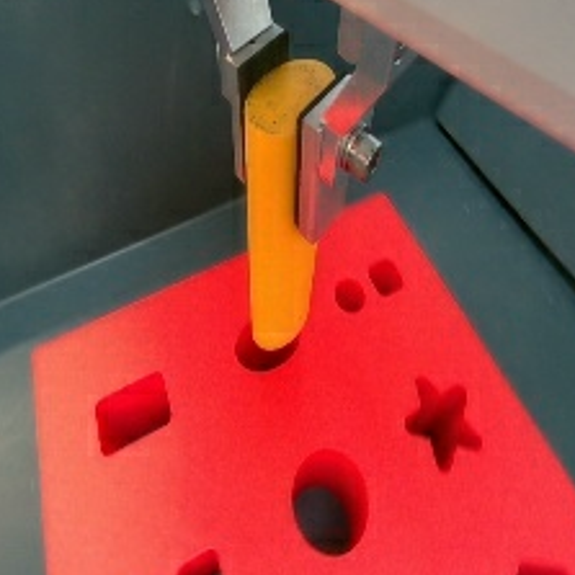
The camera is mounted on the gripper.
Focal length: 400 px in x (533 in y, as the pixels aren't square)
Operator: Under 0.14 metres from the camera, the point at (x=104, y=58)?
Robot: no
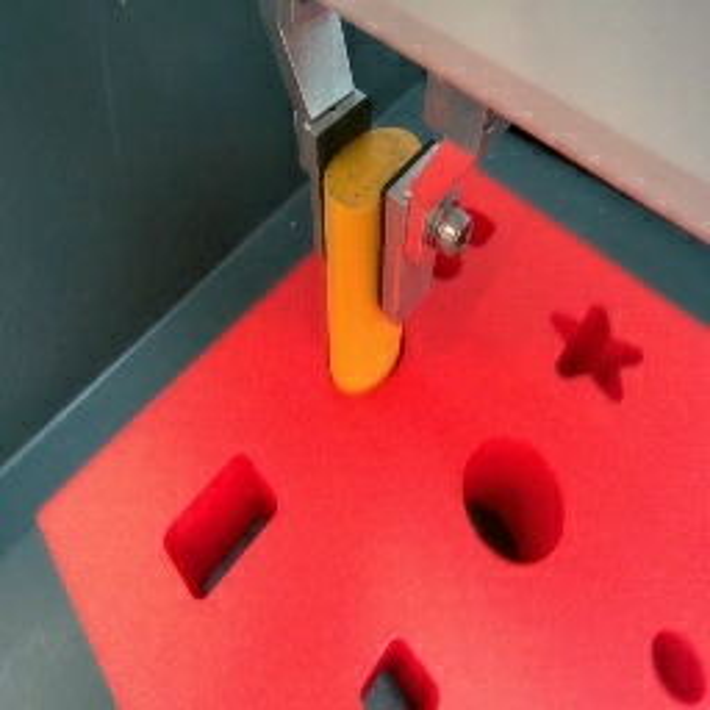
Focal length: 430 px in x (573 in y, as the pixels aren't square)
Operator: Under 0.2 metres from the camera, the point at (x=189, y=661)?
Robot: yes
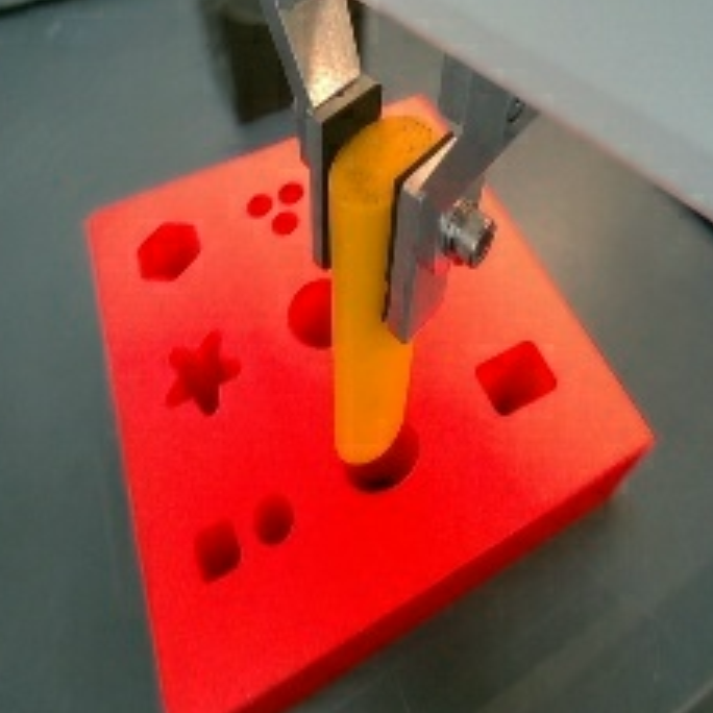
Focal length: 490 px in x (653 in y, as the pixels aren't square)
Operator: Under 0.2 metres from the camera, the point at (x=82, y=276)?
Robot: no
